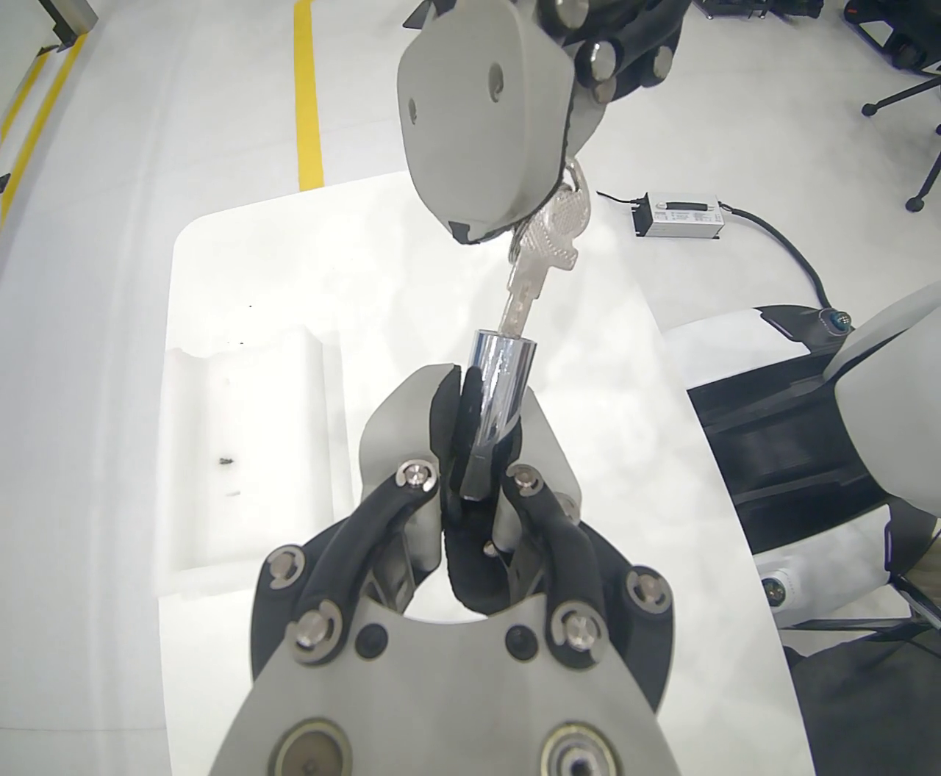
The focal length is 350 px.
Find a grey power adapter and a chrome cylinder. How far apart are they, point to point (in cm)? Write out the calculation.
Grey power adapter: at (680, 214), depth ≈ 113.5 cm
Chrome cylinder: at (501, 391), depth ≈ 10.4 cm
Gap in the image plane ≈ 96.1 cm
Depth gap = 113.5 − 10.4 = 103.1 cm
Total distance = √(gap in the image plane² + depth gap²) = √(96.1² + 103.1²) = 140.9 cm
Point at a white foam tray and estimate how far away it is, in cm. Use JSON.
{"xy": [242, 455], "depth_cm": 37.3}
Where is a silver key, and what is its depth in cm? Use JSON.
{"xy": [546, 242], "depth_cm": 10.0}
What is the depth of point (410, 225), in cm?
47.8
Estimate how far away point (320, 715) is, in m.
0.050
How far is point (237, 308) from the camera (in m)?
0.448
